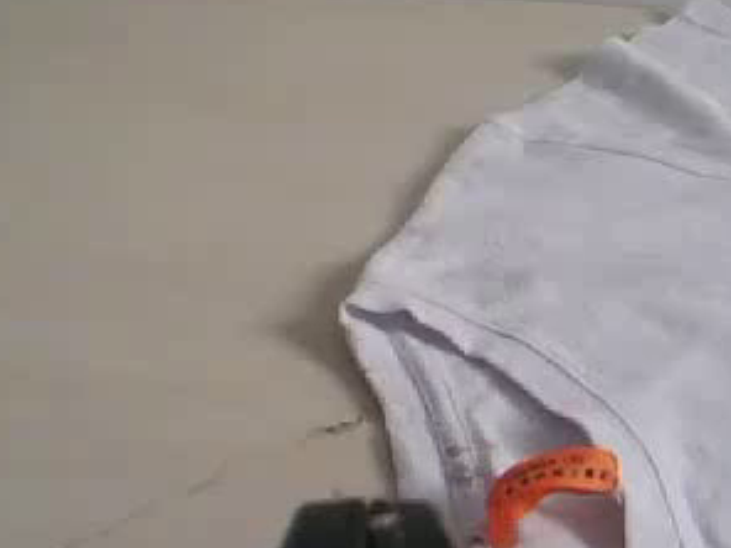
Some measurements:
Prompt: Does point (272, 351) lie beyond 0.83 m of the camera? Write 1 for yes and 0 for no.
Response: 0

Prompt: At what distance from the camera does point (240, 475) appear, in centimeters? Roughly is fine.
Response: 37 cm.

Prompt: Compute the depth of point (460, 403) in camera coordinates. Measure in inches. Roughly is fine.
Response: 16 in.

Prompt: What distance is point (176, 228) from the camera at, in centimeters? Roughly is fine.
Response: 47 cm.

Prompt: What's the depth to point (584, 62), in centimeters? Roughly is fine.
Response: 61 cm.

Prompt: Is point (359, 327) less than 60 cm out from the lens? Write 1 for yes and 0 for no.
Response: 1

